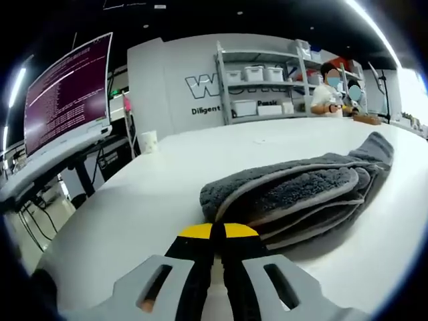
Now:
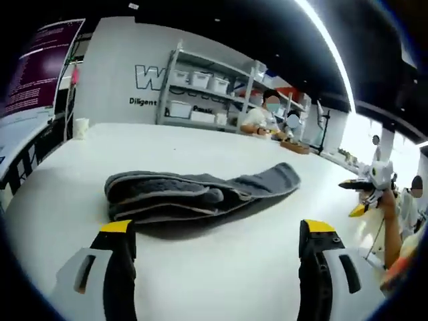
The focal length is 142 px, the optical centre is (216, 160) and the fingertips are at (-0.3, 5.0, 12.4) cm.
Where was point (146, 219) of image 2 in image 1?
[285, 240]
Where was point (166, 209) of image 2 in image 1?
[314, 217]
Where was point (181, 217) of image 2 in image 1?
[334, 222]
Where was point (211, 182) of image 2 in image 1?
[350, 161]
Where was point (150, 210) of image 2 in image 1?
[294, 226]
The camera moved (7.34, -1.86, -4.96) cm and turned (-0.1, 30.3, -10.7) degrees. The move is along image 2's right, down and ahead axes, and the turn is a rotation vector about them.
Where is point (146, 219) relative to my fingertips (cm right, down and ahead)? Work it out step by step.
In image 1: (285, 240)
Lens distortion: too large to triangulate
Depth by eye ≈ 15.2 cm
Right of the camera ≈ -8.8 cm
Down from the camera ≈ 7.4 cm
Offset = (right, down, depth) - fingertips = (-8.8, 7.4, 15.2) - (-0.3, 5.0, 12.4) = (-8.5, 2.4, 2.8) cm
Would the fingertips close on that exact spot? no
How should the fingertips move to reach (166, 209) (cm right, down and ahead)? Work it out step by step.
In image 1: (314, 217)
Lens distortion: too large to triangulate
Depth by eye ≈ 16.4 cm
Right of the camera ≈ -6.4 cm
Down from the camera ≈ 6.2 cm
Offset = (right, down, depth) - fingertips = (-6.4, 6.2, 16.4) - (-0.3, 5.0, 12.4) = (-6.1, 1.2, 4.0) cm
Would the fingertips close on that exact spot? no
